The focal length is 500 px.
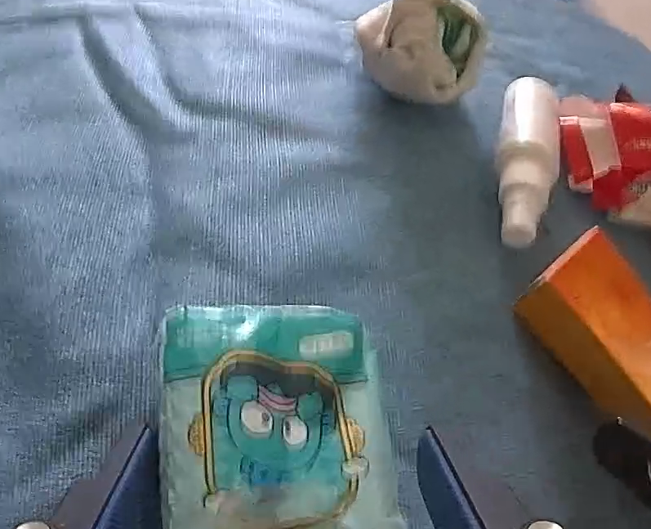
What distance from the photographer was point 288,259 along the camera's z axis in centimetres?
16.2

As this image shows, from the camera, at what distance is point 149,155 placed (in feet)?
0.561

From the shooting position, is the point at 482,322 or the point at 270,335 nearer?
the point at 270,335

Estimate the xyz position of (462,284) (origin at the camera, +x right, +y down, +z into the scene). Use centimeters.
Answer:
(5.0, 0.7, 17.7)

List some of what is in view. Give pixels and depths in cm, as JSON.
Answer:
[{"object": "teal tissue pack", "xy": [281, 469], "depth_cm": 10.3}]

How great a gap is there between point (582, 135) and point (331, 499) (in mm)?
213

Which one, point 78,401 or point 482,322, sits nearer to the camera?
point 78,401

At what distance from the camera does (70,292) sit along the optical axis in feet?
0.437

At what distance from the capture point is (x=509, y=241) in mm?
189

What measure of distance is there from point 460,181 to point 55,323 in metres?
0.166

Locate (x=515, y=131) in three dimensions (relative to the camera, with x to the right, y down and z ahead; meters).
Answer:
(0.084, -0.060, 0.207)

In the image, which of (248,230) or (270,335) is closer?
(270,335)

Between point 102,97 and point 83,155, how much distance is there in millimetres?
35

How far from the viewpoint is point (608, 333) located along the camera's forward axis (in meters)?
0.152

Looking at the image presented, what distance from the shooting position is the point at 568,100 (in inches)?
10.08

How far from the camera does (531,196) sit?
190 millimetres

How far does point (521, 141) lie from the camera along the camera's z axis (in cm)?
20.0

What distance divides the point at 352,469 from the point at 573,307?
96 millimetres
